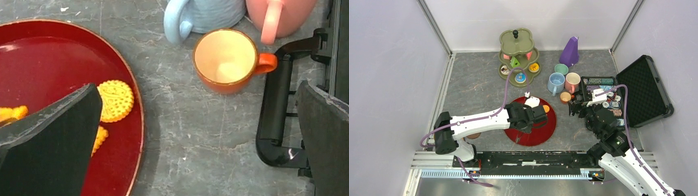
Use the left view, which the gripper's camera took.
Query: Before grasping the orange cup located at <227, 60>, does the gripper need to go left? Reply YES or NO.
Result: NO
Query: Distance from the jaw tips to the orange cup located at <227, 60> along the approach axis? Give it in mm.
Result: That'd be 133 millimeters.
